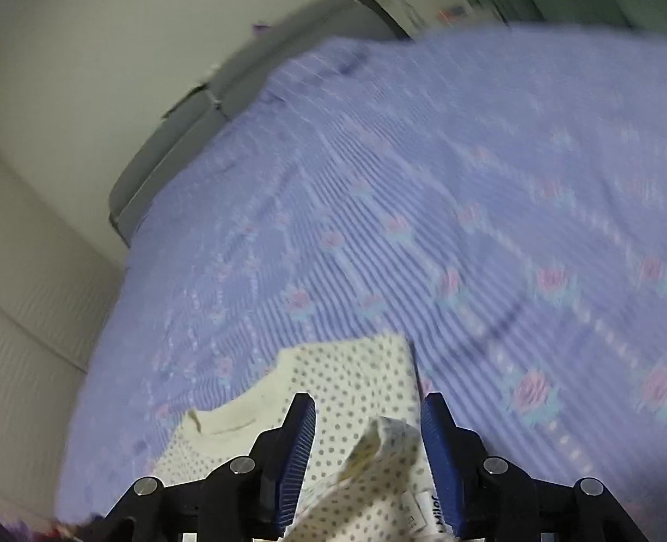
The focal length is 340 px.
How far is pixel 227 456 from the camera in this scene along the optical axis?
0.222 m

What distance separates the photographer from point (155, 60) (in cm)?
145.1

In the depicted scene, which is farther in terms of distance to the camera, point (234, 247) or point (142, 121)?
point (142, 121)

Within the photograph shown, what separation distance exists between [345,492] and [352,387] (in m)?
0.069

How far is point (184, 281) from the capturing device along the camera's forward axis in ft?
1.757

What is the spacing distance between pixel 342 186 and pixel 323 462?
289 millimetres

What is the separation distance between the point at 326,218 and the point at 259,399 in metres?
0.195

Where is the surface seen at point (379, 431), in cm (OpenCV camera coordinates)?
(1.8, 6.5, 12.5)

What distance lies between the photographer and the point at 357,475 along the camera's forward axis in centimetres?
13.1

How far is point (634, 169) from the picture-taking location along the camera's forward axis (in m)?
0.155

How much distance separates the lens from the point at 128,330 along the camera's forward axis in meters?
0.667

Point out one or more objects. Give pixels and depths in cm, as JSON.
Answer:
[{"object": "small label", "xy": [430, 517], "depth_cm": 10.8}]

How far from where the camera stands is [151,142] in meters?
1.556

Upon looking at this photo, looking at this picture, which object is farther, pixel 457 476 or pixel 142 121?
pixel 142 121

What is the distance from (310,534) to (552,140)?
0.325m

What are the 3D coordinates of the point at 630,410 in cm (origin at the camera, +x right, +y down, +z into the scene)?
(13.1, 5.8, 9.6)

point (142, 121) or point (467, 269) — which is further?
point (142, 121)

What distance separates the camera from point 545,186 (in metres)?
0.198
